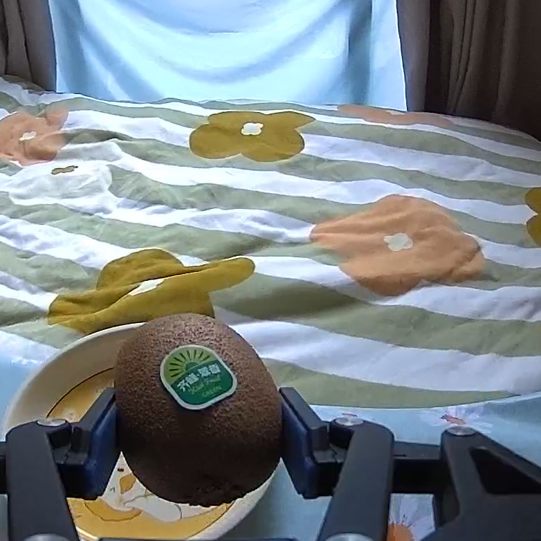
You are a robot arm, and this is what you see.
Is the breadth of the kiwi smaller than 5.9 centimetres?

yes

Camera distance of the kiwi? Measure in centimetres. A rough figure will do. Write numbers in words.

twelve centimetres

